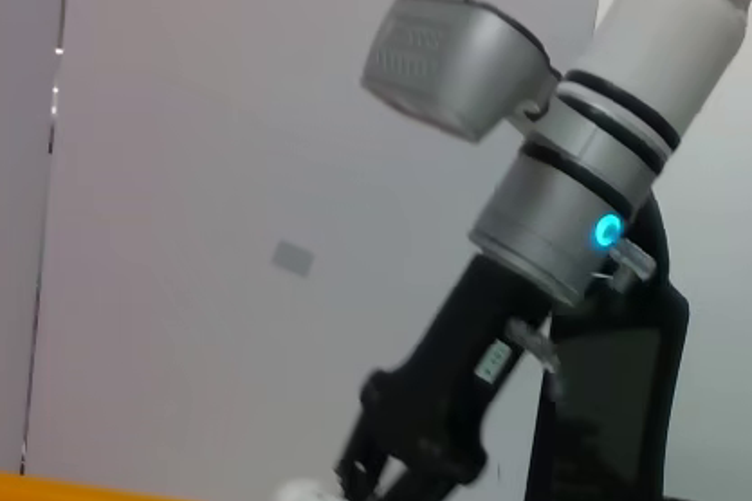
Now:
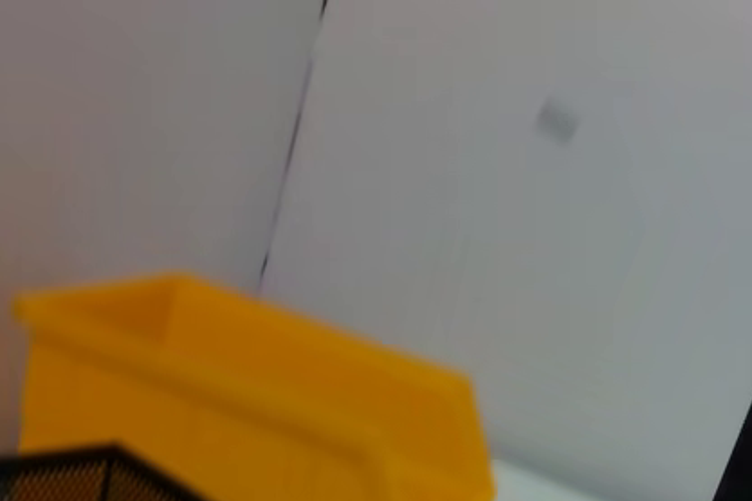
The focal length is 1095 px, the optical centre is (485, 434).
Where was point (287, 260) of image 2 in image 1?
[45, 436]
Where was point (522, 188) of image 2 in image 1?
[270, 328]
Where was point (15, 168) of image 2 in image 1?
out of view
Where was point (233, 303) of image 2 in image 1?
out of view
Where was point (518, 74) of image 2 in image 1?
[247, 224]
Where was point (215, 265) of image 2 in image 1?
out of view
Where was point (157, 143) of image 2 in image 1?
out of view
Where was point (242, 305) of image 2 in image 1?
out of view
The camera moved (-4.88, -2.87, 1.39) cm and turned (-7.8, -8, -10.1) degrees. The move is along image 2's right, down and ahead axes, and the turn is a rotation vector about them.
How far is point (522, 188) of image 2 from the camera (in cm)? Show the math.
In image 1: (270, 328)
Lens distortion: small
Without the rotation = (270, 328) rotated by (7.8, 8, 10.1) degrees = (457, 155)
Parallax in x = 457 - 522 = -65 px
Pixels from centre = 457 - 485 = -28 px
Depth = (focal length * move right - pixels from centre * move ahead) / parallax = (1095 * (-4.88) - (-28) * 1.39) / (-65) = (-5343.6 - (-38.92)) / (-65) = -5304.68 / (-65) = 81.6 cm
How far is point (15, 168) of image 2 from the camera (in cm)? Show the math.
In image 1: out of view, so can't triangulate
Depth by eye ~ 55.0 cm
